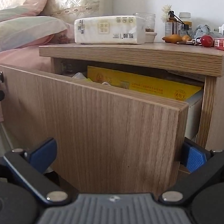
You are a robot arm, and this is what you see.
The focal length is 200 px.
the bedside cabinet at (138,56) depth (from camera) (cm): 26.1
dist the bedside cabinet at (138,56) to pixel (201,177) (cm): 21.9
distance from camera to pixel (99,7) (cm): 69.8
